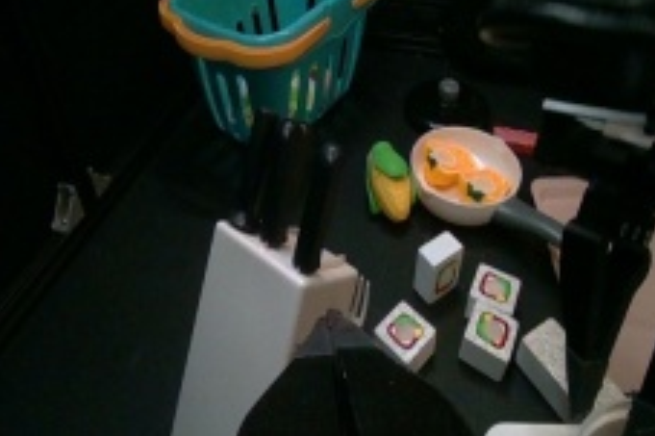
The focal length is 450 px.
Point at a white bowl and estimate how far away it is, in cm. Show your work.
Location: (491, 151)
Edges: (414, 176), (520, 176)
Span in the image = 520 − 414 = 106 px
Physical span ≈ 10.4 cm
Distance = focal length × physical span ÷ span in the image = 450 × 10.4 ÷ 106 = 44.2 cm
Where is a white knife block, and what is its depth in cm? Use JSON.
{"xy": [258, 307], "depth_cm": 24.1}
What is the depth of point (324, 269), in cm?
24.4
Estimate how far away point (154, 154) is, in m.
0.515
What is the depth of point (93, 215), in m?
0.452
